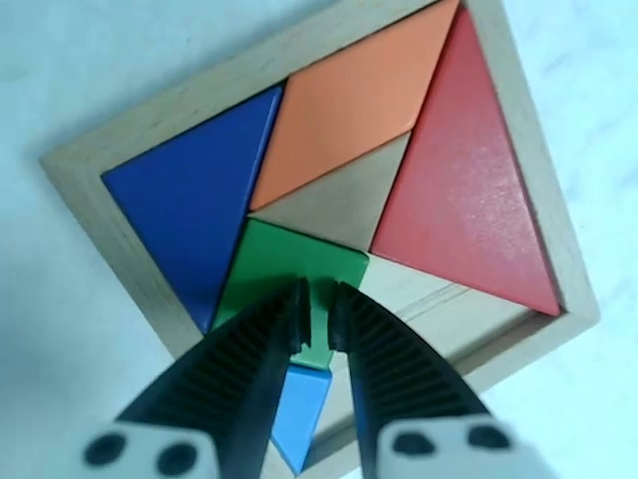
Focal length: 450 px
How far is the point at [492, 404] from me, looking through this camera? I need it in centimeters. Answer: 15.9 cm, roughly.
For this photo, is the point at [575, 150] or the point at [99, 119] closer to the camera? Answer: The point at [99, 119], by the look of it.
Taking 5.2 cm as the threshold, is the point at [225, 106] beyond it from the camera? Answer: yes
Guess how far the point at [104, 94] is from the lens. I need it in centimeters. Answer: About 11.2 cm.
